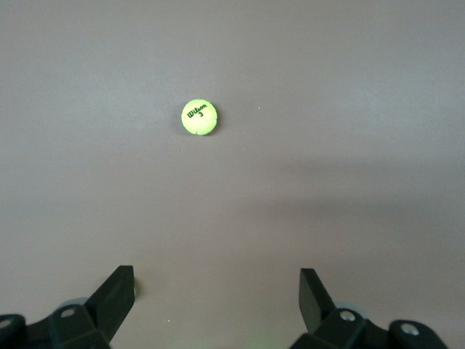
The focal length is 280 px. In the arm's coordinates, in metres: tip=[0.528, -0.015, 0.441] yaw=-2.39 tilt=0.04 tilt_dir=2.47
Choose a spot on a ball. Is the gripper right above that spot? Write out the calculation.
Ball: pixel (200, 118)
Spot straight below the gripper: (228, 180)
Error right in the image ~ -0.050 m
Error up in the image ~ 0.128 m
Image right, in the arm's axes = (cos(yaw), sin(yaw)) = (cos(-2.39), sin(-2.39)) = (-0.731, -0.683)
Image up, in the arm's axes = (-sin(yaw), cos(yaw)) = (0.683, -0.731)
Move = error right * image right + error up * image up = -0.050 * (-0.731, -0.683) + 0.128 * (0.683, -0.731) = (0.124, -0.059) m
Goal = tip + move = (0.528, -0.015) + (0.124, -0.059) = (0.652, -0.074) m
Length of the move = sqrt(0.124**2 + (-0.059)**2) = 0.137 m
Lined up (within 0.02 m)? 0.137 >= 0.02, so no
